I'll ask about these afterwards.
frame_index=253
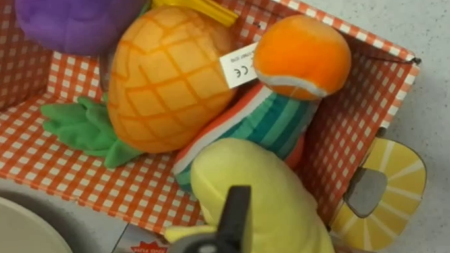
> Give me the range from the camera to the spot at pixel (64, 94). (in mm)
411
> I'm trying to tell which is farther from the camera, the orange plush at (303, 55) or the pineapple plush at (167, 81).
pineapple plush
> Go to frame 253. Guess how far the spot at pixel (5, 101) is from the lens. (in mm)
376
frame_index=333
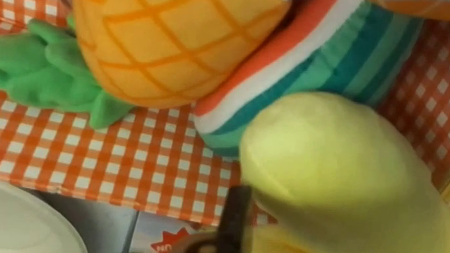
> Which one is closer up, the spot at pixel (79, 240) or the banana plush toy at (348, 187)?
banana plush toy at (348, 187)
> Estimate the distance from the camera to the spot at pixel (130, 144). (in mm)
243
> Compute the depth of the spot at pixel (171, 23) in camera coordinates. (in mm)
164
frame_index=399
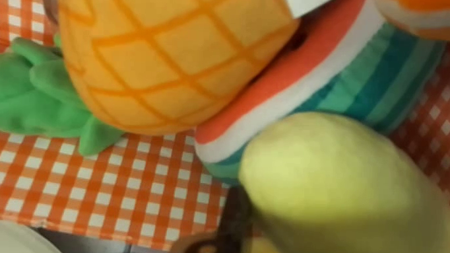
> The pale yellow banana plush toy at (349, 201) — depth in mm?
132
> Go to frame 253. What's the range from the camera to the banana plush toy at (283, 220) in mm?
265
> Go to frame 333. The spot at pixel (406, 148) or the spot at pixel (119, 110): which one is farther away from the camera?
spot at pixel (119, 110)
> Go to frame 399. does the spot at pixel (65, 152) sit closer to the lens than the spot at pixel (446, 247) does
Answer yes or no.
no
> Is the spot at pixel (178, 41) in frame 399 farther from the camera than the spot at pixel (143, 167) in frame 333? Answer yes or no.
no
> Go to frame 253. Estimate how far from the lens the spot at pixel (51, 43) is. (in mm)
328
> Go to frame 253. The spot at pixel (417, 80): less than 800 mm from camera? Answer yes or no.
yes
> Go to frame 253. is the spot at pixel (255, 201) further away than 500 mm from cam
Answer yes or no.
no
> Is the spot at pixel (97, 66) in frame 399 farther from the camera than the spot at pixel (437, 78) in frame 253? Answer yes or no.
no
